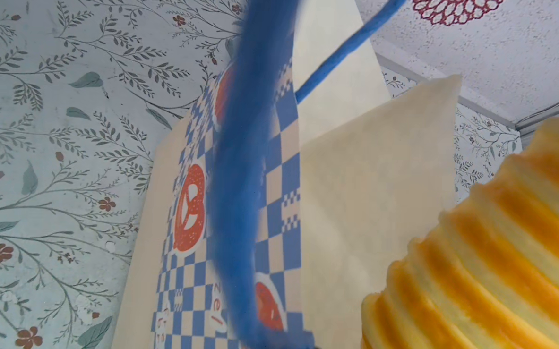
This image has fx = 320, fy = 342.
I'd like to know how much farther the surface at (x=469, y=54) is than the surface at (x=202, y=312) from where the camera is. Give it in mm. The gap is 470 mm.
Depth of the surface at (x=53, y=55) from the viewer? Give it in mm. The surface at (x=53, y=55) sits about 373 mm away.
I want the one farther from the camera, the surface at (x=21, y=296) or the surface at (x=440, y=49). The surface at (x=440, y=49) is farther.
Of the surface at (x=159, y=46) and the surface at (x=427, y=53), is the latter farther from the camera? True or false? True.
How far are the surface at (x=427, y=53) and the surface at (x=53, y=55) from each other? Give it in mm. I'd say 616 mm.
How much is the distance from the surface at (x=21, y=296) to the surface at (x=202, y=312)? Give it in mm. They're about 249 mm apart.
